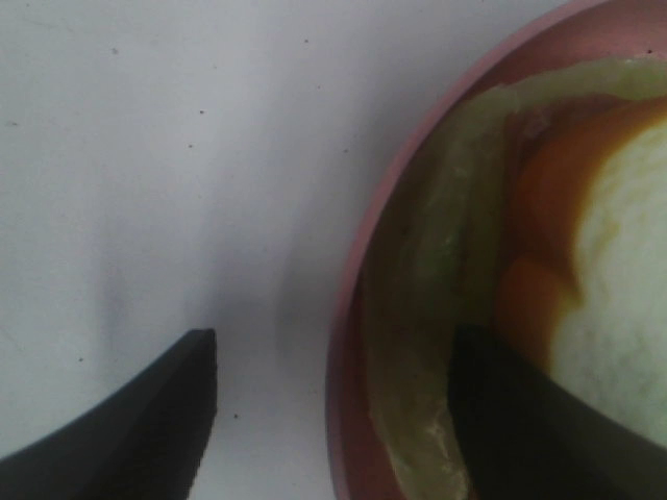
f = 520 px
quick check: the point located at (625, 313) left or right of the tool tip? right
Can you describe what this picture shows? Two dark gripper fingers reach in from the bottom, one of them over a round pink dish that holds something pale green and a rounded white and orange-brown item.
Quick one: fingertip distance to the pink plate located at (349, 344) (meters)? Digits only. 0.014
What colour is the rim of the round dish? Dusty pink
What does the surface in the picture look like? Pale grey with small dark specks
